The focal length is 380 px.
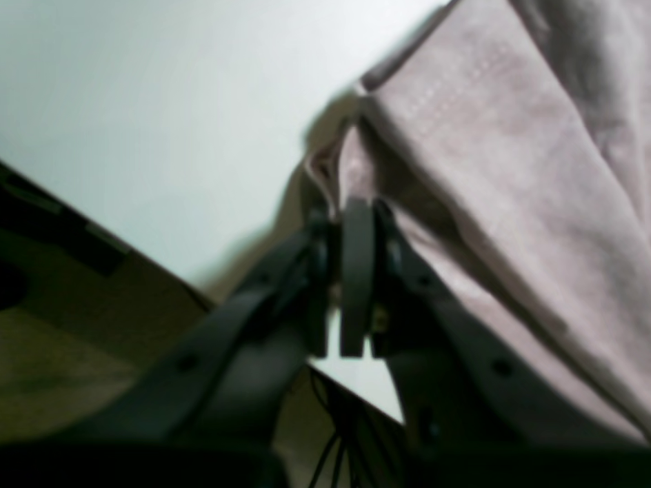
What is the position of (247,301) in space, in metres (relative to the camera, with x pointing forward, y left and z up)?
(0.079, 0.016, -0.012)

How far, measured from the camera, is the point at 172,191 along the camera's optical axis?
0.117 metres

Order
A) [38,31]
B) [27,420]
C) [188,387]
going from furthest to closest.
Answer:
[27,420], [38,31], [188,387]

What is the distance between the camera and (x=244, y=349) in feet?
0.234

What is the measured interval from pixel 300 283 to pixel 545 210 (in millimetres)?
108

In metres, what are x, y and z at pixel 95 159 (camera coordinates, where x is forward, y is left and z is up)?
(0.112, 0.067, 0.024)

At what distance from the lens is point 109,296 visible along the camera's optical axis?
80.0 centimetres

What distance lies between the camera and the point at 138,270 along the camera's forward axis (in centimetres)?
80.8

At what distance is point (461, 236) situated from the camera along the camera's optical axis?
0.134 meters

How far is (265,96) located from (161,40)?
0.032 meters

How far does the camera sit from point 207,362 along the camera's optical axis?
0.065 metres

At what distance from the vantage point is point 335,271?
0.363ft

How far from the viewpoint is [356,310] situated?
0.101m

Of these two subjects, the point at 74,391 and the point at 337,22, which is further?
the point at 74,391

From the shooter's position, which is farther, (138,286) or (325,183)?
(138,286)

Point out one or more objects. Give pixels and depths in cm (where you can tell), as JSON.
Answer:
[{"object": "t-shirt", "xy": [515, 167]}, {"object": "table", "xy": [102, 98], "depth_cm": 10.9}]

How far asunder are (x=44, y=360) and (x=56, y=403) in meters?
0.097
